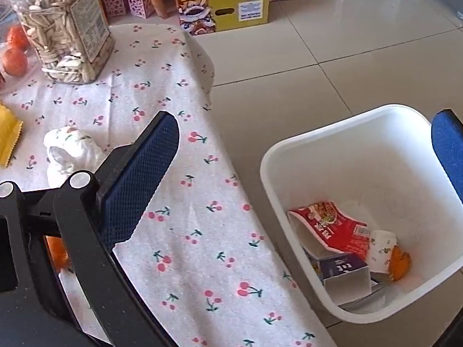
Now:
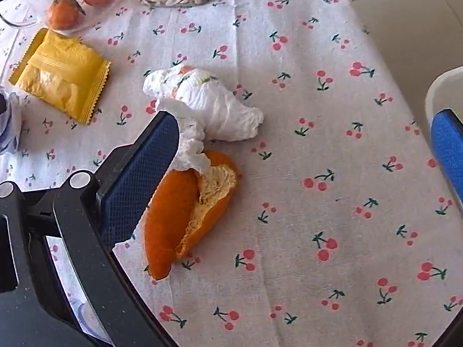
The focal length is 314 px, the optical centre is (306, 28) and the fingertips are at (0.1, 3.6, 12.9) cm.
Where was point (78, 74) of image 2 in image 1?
out of view
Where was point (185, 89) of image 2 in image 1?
[69, 143]
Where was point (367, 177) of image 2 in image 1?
[194, 215]
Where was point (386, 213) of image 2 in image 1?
[208, 241]
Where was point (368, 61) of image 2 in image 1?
[202, 131]
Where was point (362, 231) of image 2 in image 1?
[189, 253]
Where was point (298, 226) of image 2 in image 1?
[143, 244]
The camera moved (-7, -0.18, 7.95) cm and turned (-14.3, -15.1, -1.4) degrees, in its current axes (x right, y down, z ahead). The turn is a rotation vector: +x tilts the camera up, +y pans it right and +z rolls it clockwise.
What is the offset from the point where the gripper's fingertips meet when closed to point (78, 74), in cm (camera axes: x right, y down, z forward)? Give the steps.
Match in image 1: out of view, so can't triangulate
Depth ≈ 21.1 cm
Right of the camera ≈ -19.4 cm
Down from the camera ≈ 3.9 cm
Offset = (right, down, depth) - fingertips = (-19.4, 3.9, 21.1) - (0.1, 3.6, 12.9) = (-19.5, 0.3, 8.2) cm
Is that point where the fingertips would close? no
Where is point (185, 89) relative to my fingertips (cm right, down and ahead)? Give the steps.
Match in image 1: (69, 143)
Lens distortion: too large to triangulate
Depth ≈ 18.6 cm
Right of the camera ≈ -7.7 cm
Down from the camera ≈ 3.9 cm
Offset = (right, down, depth) - fingertips = (-7.7, 3.9, 18.6) - (0.1, 3.6, 12.9) = (-7.8, 0.3, 5.7) cm
Is that point where the fingertips would close? no
